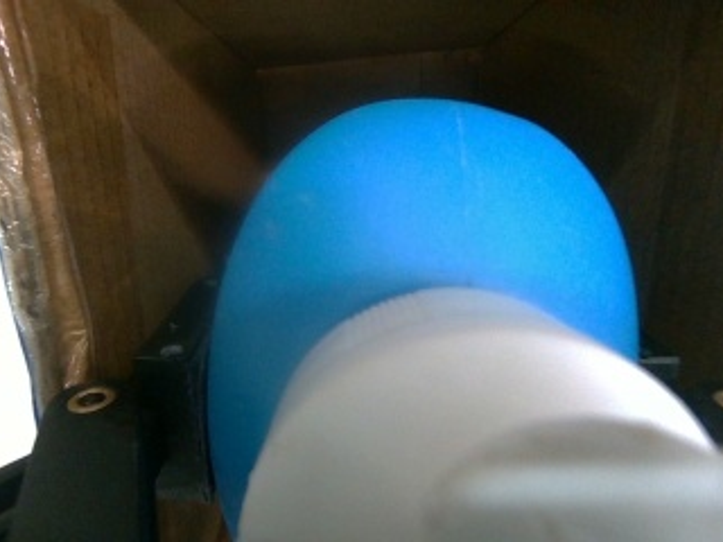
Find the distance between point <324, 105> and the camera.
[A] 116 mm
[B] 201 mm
B

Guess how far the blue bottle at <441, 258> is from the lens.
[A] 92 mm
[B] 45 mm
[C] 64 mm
C

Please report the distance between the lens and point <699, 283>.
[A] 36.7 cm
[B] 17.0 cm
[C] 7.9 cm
C

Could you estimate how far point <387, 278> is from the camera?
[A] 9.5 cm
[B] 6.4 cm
B

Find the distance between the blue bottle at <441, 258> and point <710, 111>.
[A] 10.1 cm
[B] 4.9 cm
B

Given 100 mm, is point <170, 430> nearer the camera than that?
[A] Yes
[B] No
A

